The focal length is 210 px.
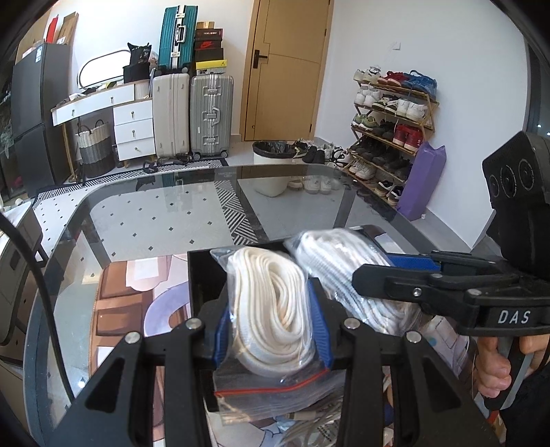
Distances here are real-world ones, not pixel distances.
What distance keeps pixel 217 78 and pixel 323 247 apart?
1.72 metres

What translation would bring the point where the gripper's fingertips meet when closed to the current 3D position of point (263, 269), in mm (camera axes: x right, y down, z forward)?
(-6, -13, -17)

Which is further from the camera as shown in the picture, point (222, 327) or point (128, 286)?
point (128, 286)

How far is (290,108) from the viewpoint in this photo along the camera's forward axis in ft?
7.08

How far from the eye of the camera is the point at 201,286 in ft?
0.56

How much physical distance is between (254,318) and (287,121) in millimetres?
2531

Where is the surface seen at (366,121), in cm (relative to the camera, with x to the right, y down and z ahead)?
(74.2, -85.8, 142.5)

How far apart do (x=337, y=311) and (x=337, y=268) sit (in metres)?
0.04

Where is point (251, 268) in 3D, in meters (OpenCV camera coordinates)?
(-0.012, 0.021, 0.112)

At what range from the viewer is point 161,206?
340mm

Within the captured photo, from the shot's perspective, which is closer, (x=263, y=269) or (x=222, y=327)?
(x=222, y=327)

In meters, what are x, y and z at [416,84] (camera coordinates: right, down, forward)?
(0.916, -0.931, 0.882)

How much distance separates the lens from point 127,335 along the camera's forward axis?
6.0 centimetres

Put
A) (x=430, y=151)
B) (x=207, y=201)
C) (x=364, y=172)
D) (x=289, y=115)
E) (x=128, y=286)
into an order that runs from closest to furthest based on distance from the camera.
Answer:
(x=128, y=286) → (x=207, y=201) → (x=430, y=151) → (x=364, y=172) → (x=289, y=115)

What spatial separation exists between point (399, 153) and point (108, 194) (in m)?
1.75

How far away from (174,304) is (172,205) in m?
0.21

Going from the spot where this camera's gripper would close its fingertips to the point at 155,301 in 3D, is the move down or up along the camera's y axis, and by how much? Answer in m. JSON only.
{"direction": "down", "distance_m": 0.043}

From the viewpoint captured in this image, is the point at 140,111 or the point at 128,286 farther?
the point at 140,111

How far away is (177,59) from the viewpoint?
110.0 cm

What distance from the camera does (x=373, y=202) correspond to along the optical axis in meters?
0.45

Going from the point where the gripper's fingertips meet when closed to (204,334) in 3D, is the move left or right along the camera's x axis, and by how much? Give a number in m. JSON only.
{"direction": "left", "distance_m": 0.028}

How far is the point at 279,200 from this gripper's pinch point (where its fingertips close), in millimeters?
297

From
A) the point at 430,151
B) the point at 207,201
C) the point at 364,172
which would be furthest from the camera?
the point at 364,172

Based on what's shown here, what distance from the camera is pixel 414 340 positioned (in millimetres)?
60

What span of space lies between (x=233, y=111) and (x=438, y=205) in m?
2.10

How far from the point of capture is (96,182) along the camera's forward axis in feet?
4.15

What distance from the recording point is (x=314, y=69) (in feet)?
6.24
